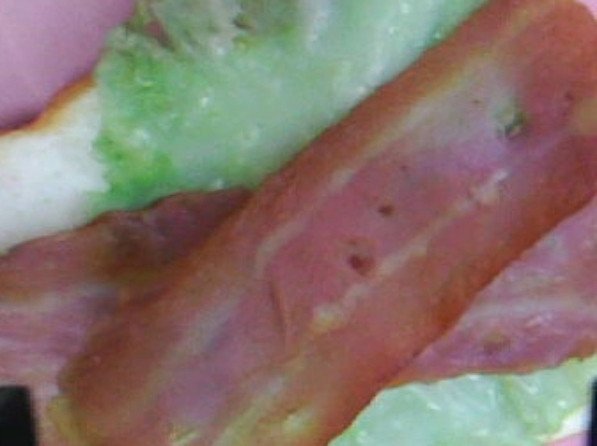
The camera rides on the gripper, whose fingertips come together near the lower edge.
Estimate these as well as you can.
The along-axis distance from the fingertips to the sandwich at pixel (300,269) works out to 3.2 cm.
